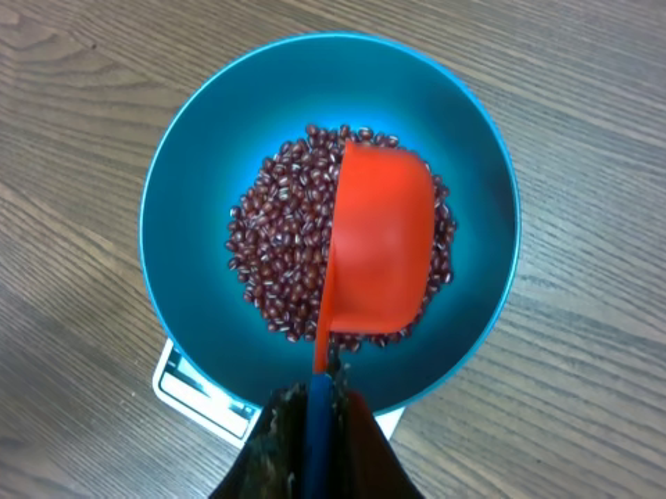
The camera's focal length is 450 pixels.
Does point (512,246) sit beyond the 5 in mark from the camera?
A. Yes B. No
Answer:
A
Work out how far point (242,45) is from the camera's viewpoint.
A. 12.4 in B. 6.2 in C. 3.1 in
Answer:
A
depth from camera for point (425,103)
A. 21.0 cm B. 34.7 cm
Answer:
A
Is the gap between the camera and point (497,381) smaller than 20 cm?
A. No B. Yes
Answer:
A
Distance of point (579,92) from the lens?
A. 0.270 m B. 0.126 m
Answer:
A
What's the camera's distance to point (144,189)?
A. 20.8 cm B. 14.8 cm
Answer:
A
